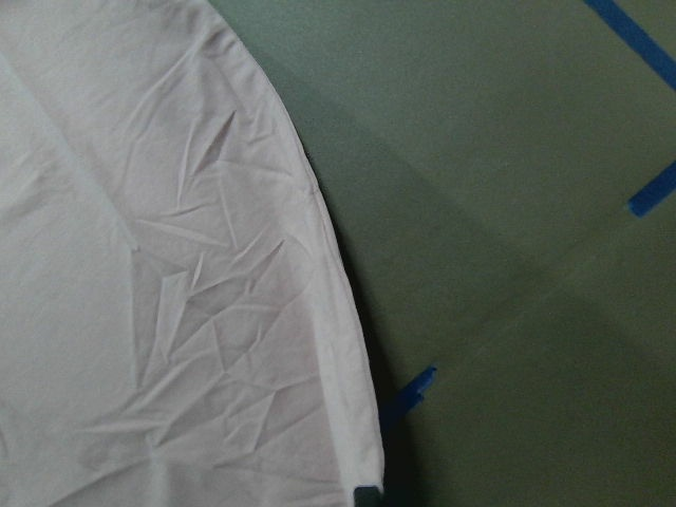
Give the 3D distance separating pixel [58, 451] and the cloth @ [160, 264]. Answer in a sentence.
Measured in 3D, the distance from pixel [58, 451] to the cloth @ [160, 264] is 11.6 centimetres.
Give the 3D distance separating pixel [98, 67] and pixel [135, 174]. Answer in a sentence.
Measured in 3D, the distance from pixel [98, 67] to pixel [135, 174] is 6.8 centimetres.
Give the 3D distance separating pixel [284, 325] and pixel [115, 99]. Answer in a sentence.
Measured in 3D, the distance from pixel [284, 325] to pixel [115, 99] is 16.0 centimetres.
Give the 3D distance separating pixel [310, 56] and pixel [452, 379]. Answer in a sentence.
Measured in 3D, the distance from pixel [310, 56] to pixel [452, 379] is 18.3 centimetres.
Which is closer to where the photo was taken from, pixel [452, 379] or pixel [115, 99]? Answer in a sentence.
Depth-wise, of pixel [452, 379] and pixel [115, 99], the nearer is pixel [452, 379].
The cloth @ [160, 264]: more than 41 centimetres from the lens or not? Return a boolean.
false
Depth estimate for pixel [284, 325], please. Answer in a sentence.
The distance from the camera to pixel [284, 325] is 25.2 centimetres.
